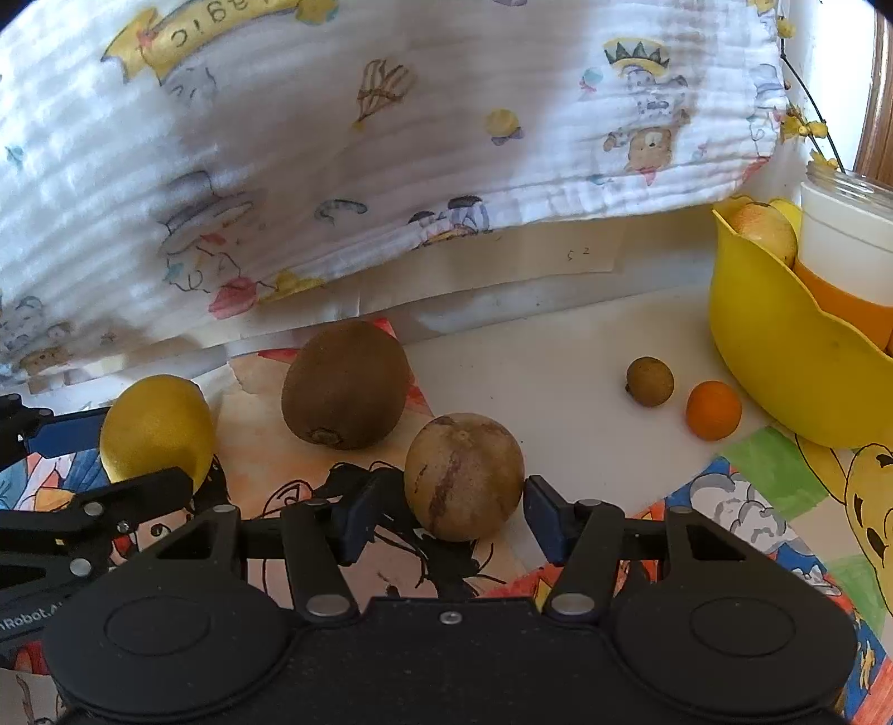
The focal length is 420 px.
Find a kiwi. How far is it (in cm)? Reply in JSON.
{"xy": [345, 388], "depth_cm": 16.8}
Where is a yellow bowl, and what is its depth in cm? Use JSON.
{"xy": [804, 363], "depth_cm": 15.8}
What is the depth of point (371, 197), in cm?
16.0
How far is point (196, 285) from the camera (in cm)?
14.1
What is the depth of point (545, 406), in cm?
21.7
